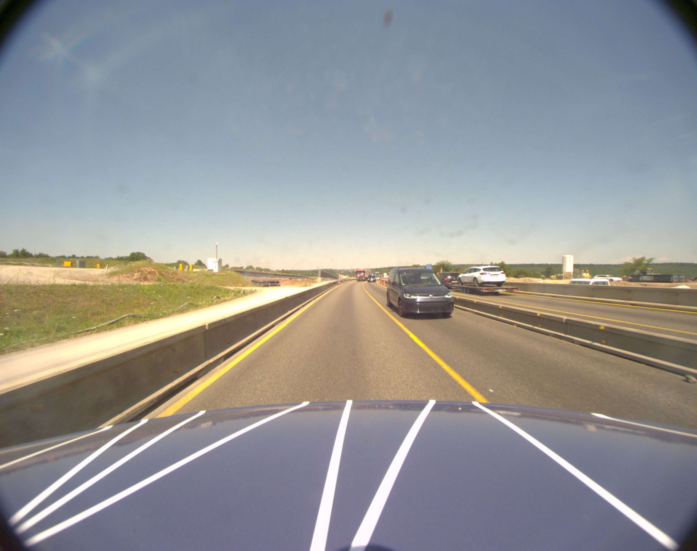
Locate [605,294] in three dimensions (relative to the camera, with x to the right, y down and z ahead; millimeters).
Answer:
(11751, 750, 11246)

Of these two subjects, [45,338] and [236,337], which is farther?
[45,338]

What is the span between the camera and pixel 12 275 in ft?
68.0

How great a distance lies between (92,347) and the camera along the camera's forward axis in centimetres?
661

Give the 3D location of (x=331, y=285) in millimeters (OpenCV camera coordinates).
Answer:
(-2437, 949, 31767)

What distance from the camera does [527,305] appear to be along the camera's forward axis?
11.8 meters

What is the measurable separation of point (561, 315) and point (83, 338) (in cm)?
1648

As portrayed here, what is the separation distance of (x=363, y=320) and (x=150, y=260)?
3472cm

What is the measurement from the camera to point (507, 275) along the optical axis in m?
15.5

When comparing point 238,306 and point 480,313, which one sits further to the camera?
point 238,306

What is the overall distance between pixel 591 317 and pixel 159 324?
52.5ft

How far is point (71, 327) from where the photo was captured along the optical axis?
9.88m

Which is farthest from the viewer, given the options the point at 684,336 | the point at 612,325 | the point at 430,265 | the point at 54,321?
the point at 430,265

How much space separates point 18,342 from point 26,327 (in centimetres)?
146

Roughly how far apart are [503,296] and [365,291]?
1213cm

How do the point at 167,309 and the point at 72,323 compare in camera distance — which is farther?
the point at 167,309

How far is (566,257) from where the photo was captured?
251 ft

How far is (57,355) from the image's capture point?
601 cm

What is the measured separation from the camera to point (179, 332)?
821cm

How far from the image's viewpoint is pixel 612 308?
404 inches

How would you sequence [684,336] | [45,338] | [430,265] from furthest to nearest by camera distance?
[430,265] > [45,338] > [684,336]

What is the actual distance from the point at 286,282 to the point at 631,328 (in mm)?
65119

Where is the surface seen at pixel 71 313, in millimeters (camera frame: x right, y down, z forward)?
(-12694, 1596, 11141)
